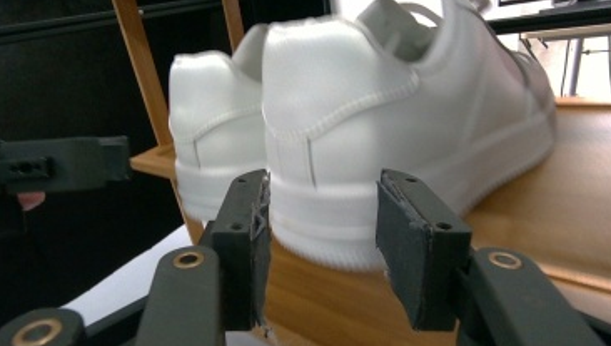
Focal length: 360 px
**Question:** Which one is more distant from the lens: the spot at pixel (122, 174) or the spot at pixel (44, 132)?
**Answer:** the spot at pixel (44, 132)

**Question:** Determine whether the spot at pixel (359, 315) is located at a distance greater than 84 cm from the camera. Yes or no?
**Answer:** no

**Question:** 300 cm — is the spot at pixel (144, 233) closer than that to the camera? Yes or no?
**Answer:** yes

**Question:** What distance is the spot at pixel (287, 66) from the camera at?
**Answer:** approx. 14.5 cm

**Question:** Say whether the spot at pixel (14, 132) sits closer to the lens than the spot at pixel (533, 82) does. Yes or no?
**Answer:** no

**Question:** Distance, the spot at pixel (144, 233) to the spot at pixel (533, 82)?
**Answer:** approx. 139.1 cm

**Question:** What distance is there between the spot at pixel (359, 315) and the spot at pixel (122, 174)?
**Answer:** approx. 28.3 cm

